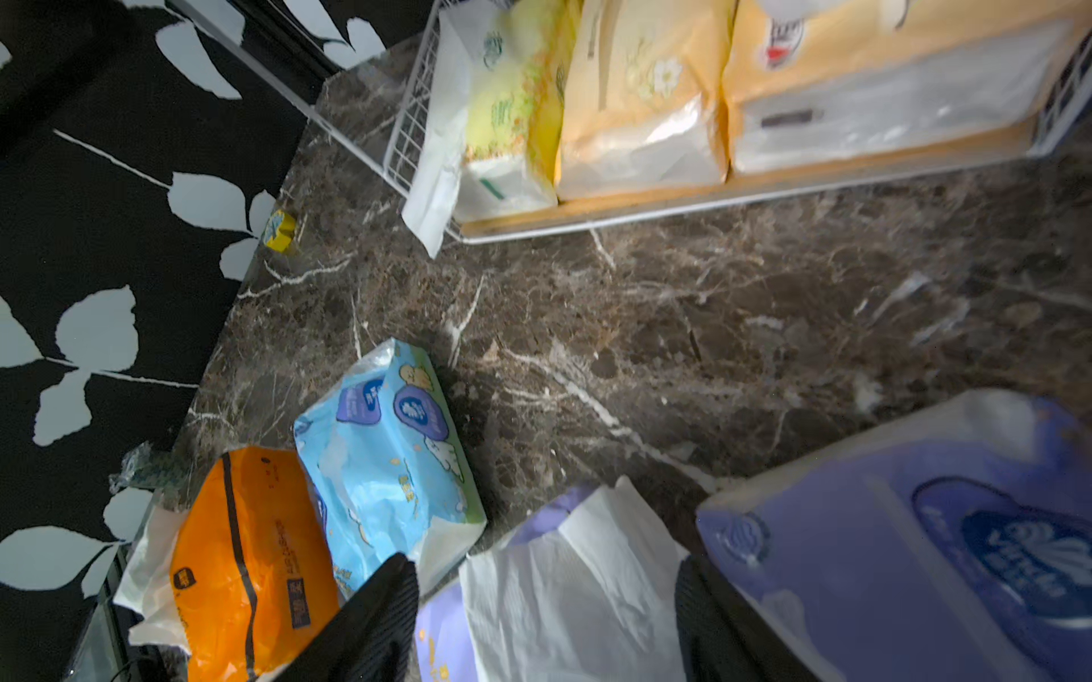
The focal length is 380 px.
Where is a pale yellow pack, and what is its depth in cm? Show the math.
Pixel: (642, 131)
Edges: (565, 95), (721, 103)
Span in pixels = sqrt((721 - 565)**2 + (103 - 95)**2) = 156 px
Actual span ~ 7.0 cm
Depth = focal length * actual span / span in pixels = 380 * 7.0 / 156 = 17.1 cm
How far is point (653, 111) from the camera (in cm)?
16.1
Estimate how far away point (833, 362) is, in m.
0.161
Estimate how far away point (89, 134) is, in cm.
45.4
